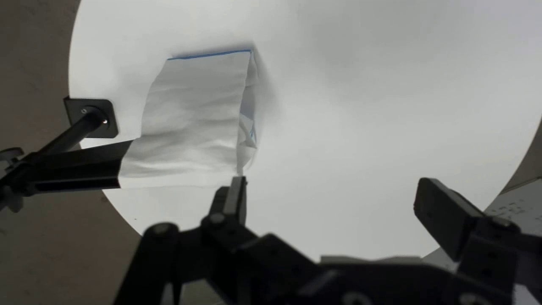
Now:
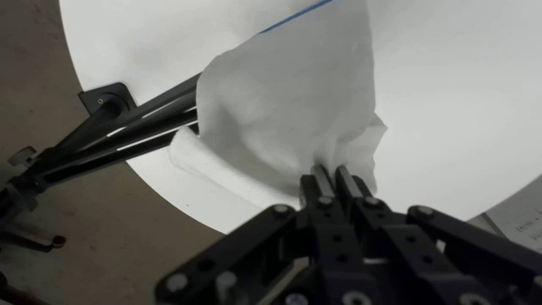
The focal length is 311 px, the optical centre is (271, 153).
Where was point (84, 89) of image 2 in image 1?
[71, 96]
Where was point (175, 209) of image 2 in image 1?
[107, 209]
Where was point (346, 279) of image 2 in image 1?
on the gripper
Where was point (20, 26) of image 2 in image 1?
out of view
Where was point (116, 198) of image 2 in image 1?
hidden
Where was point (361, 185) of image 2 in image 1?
on the gripper
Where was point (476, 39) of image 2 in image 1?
[397, 145]
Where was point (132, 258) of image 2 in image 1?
[43, 250]
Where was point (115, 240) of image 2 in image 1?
[29, 228]
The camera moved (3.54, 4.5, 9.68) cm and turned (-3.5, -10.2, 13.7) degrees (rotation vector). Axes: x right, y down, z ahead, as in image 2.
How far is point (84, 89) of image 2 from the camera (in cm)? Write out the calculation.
Match in image 1: (71, 96)
Lens distortion: small
Corrected for the turn = (71, 96) rotated by (3.5, 10.2, -13.7) degrees = (131, 121)
Parallax in x = 131 - 84 = 47 px
Pixels from centre = 131 - 271 = -140 px
Depth = (focal length * move right - pixels from centre * move ahead) / parallax = (311 * 3.54 - (-140) * 9.68) / 47 = (1100.94 - (-1355.2)) / 47 = 2456.14 / 47 = 52.3 cm
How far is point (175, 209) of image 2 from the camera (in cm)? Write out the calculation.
Match in image 1: (107, 209)
Lens distortion: small
Corrected for the turn = (107, 209) rotated by (3.5, 10.2, -13.7) degrees = (187, 214)
Parallax in x = 187 - 175 = 12 px
Pixels from centre = 187 - 271 = -84 px
Depth = (focal length * move right - pixels from centre * move ahead) / parallax = (311 * 3.54 - (-84) * 9.68) / 12 = (1100.94 - (-813.12)) / 12 = 1914.06 / 12 = 159.5 cm
